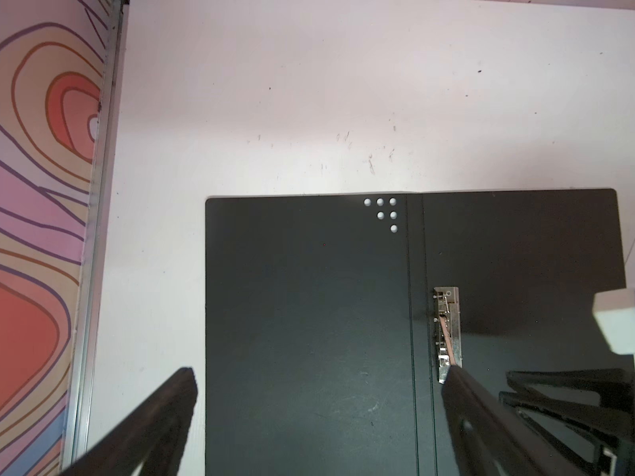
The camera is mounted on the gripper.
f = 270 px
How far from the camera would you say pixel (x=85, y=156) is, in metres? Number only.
0.340
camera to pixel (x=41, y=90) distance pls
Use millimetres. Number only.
284
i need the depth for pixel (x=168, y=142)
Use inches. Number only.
12.3
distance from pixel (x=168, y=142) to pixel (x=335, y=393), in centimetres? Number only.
33.3
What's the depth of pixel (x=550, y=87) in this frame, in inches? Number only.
12.9
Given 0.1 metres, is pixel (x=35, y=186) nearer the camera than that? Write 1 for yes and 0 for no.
0
